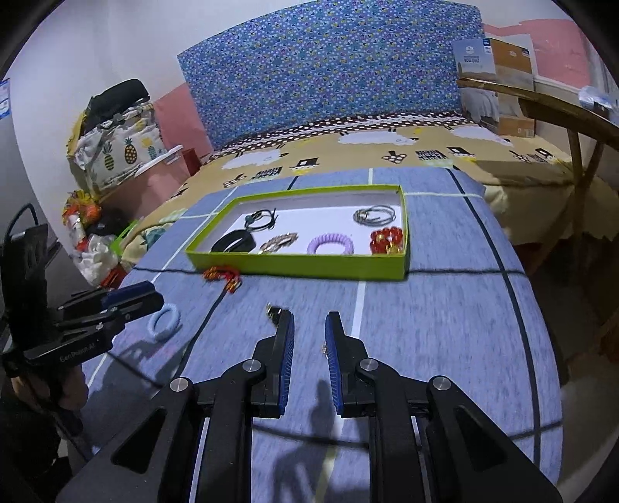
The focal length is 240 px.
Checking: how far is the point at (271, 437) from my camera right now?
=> Roughly 134 mm from the viewpoint.
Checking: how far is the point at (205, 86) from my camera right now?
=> Roughly 1148 mm from the viewpoint.
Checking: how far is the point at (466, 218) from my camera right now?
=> Roughly 263 mm from the viewpoint.
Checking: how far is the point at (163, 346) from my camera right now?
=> Roughly 218 mm from the viewpoint.
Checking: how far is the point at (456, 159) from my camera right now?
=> Roughly 574 mm from the viewpoint.
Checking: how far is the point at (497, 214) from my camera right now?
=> Roughly 449 mm from the viewpoint.
